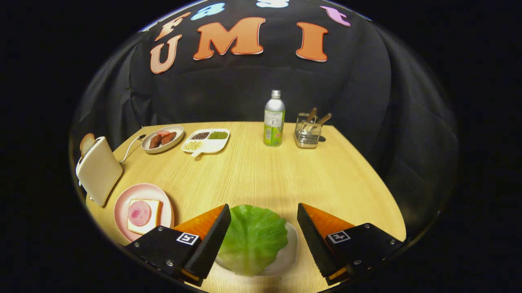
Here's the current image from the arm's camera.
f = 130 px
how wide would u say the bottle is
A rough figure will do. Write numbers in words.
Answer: Sixty millimetres.
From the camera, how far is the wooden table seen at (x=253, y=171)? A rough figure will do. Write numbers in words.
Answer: Three hundred thirty-six millimetres.
